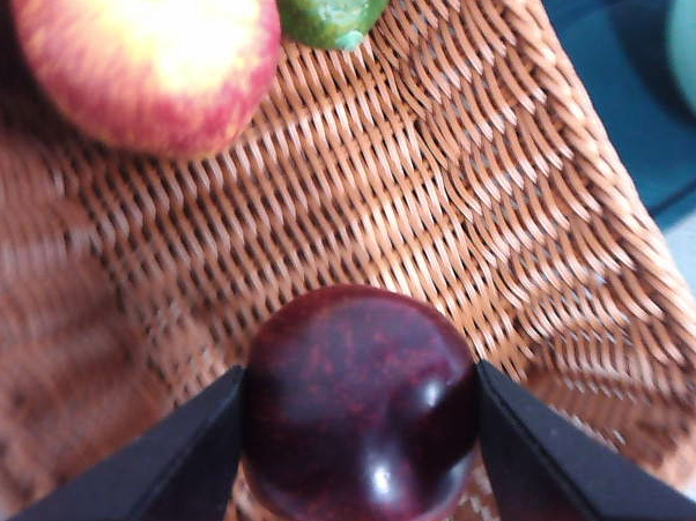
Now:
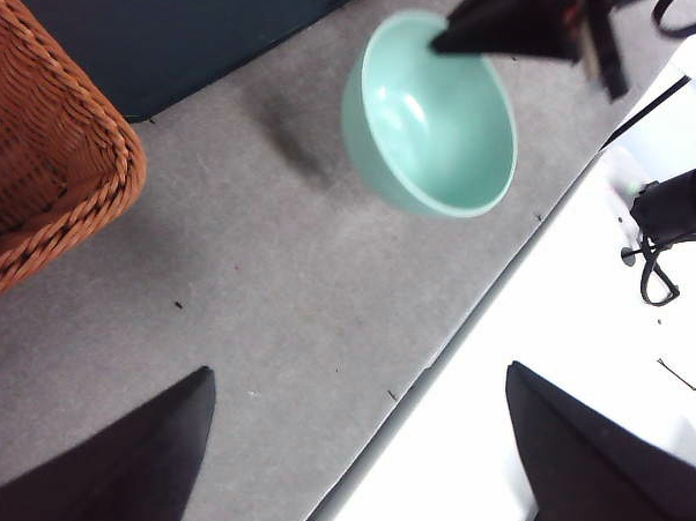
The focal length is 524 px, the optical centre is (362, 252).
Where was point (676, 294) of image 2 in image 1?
out of view
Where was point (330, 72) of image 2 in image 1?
out of view
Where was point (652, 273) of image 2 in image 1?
out of view
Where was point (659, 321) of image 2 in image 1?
out of view
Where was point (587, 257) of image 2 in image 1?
out of view
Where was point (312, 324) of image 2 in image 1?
out of view
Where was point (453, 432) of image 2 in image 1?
out of view
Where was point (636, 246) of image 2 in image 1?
out of view
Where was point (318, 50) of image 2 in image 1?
out of view
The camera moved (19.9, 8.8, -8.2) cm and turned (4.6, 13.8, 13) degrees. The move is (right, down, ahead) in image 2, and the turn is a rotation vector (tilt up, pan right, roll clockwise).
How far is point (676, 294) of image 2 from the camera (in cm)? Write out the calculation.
In image 1: out of view, so can't triangulate
Estimated depth ≈ 51.8 cm
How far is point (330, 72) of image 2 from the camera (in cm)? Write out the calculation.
In image 1: out of view, so can't triangulate
Estimated depth ≈ 41.6 cm
